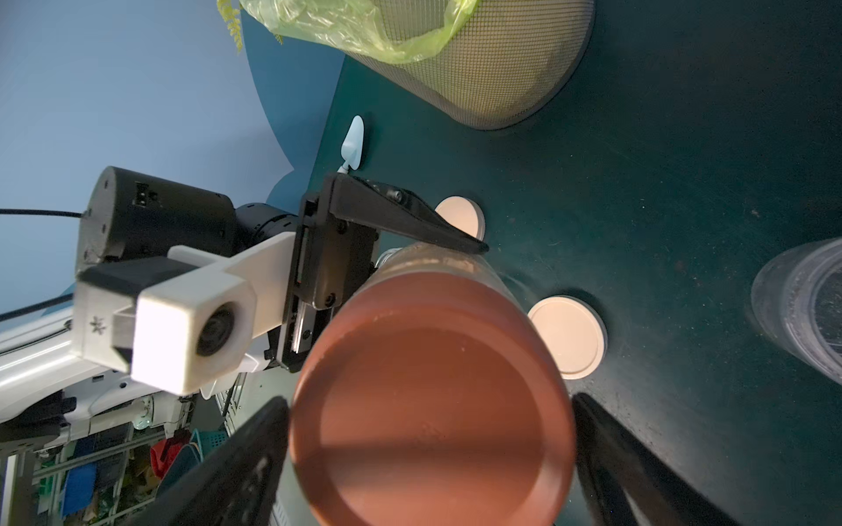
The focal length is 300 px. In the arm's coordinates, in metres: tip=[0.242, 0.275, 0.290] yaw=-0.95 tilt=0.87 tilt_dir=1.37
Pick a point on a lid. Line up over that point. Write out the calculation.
Lid: at (568, 324)
Going straight down, the gripper lands at: (423, 416)
Error right in the picture: about -0.016 m, after correcting for the viewing angle (in raw pixels, the point is right of the landing spot)
Error up in the picture: about 0.007 m
Picture right, in the arm's axes = (cos(yaw), sin(yaw)) = (cos(-0.95), sin(-0.95)) = (0.582, -0.813)
Picture up, in the arm's axes = (-sin(yaw), cos(yaw)) = (0.813, 0.582)
Move = error right * picture right + error up * picture up = -0.016 * (0.582, -0.813) + 0.007 * (0.813, 0.582) = (-0.004, 0.017) m
Target = tip + move = (0.242, 0.275) + (-0.004, 0.017) = (0.238, 0.292) m
Length of the move = sqrt((-0.004)^2 + 0.017^2) = 0.017 m
Lined up already (within 0.02 m)? 0.017 < 0.02, so yes
